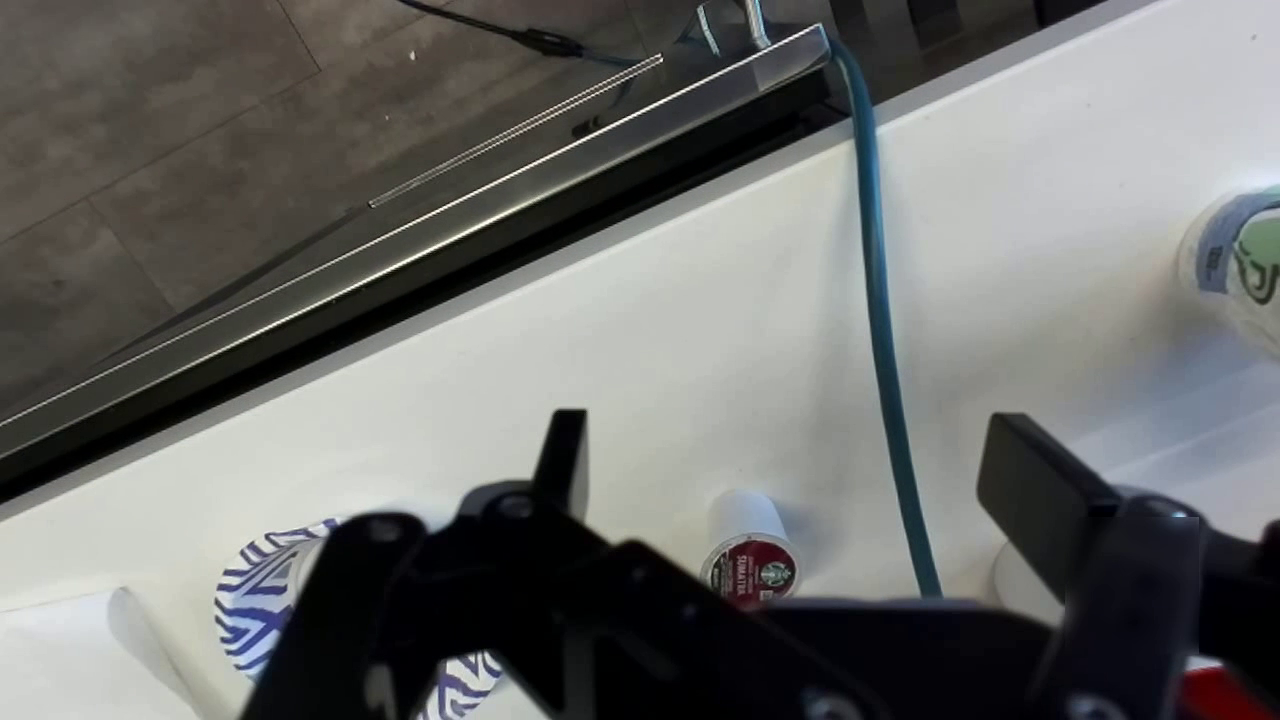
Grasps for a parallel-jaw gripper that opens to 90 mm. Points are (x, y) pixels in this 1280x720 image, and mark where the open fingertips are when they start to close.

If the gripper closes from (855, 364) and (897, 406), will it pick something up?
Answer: No

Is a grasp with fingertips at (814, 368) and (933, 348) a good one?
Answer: Yes

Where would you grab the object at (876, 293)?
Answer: [[842, 392], [910, 379]]

